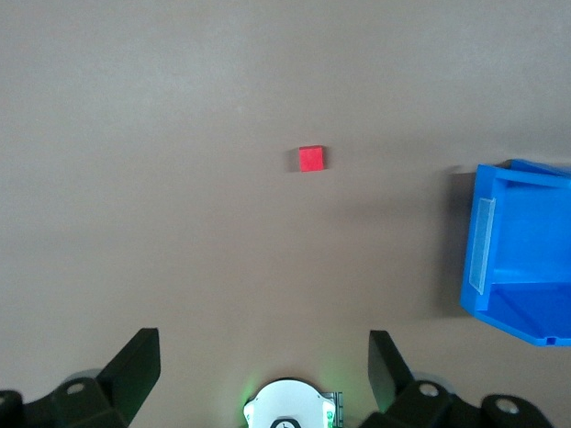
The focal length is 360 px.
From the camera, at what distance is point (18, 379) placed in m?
0.741

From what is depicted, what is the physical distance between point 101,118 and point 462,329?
731mm

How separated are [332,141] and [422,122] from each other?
143 mm

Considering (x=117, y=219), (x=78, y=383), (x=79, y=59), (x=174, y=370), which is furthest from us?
(x=174, y=370)

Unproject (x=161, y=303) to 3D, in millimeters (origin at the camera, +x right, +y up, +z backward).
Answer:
(-236, -170, -672)

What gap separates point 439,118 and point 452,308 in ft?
1.106

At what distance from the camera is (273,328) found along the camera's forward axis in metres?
0.673

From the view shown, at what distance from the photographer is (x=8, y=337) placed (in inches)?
28.05

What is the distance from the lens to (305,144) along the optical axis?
576 mm

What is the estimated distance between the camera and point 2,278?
67.5 cm

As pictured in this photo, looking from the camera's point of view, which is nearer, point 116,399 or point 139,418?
point 116,399

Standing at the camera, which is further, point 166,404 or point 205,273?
point 166,404

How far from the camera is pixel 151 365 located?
143 mm

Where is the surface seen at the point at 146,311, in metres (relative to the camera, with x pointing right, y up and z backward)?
(-0.267, -0.188, -0.679)

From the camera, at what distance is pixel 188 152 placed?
589 millimetres

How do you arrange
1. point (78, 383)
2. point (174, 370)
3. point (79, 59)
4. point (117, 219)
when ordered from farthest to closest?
1. point (174, 370)
2. point (117, 219)
3. point (79, 59)
4. point (78, 383)

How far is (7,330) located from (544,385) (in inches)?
41.83

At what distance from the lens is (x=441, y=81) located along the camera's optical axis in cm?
53.9

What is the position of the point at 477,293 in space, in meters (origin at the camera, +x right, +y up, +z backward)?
(0.313, -0.130, -0.573)

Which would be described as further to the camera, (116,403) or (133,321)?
(133,321)

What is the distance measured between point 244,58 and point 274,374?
581 millimetres

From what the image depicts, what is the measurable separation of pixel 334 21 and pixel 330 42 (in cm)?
2.9

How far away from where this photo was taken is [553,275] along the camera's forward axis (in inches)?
23.97
